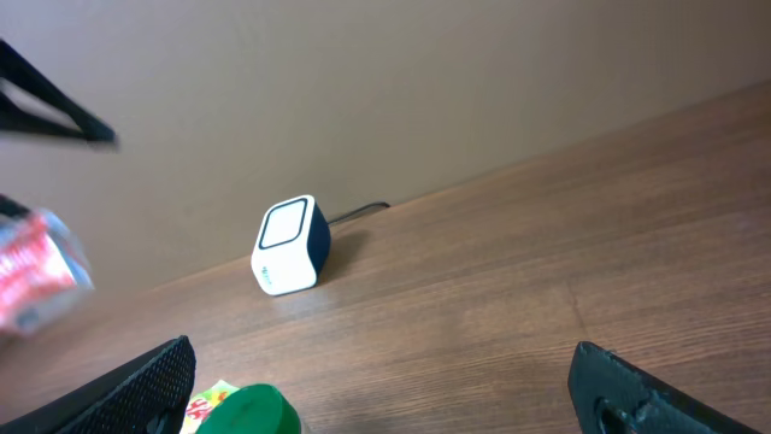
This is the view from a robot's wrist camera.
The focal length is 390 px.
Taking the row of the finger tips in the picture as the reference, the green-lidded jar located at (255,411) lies below it.
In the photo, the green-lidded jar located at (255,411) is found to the left of the gripper.
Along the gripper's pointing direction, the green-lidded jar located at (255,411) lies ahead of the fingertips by 9.6 cm.
